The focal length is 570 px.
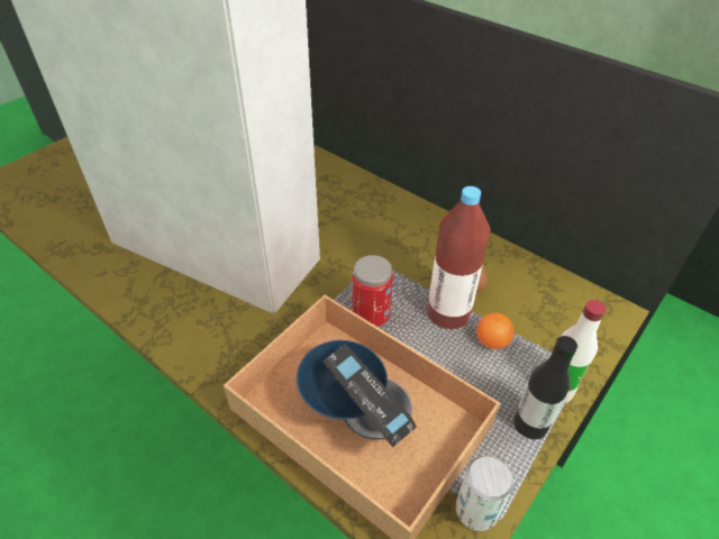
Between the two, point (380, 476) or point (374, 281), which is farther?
point (374, 281)

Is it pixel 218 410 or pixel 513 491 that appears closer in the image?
pixel 513 491

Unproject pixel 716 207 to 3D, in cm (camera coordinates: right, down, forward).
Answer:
(65.9, -11.5, 105.1)

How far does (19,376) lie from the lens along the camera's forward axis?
2044mm

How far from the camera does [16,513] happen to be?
1708mm

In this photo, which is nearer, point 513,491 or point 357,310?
point 513,491

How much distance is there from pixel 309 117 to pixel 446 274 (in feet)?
1.222

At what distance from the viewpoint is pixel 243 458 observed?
72.29 inches

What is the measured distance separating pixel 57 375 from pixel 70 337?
0.173 m

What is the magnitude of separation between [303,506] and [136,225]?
1023 mm

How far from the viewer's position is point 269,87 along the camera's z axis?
86.2 cm

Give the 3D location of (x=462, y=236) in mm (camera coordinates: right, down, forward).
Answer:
(174, -56, 963)

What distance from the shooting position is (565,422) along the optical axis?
0.992 metres

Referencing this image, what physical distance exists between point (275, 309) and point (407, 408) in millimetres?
344

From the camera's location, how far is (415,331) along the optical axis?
3.700 feet

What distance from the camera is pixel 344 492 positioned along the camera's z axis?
87.1cm

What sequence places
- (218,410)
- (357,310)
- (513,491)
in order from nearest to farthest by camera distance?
(513,491) → (218,410) → (357,310)

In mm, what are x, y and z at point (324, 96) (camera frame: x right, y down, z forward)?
(-98, -480, 1572)

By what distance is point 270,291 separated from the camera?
1115 mm

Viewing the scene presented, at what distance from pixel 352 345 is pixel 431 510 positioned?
0.302 meters

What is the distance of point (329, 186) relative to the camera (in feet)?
4.758

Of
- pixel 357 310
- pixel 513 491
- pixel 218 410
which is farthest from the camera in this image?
pixel 357 310

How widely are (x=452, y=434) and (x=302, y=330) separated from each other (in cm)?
33.1
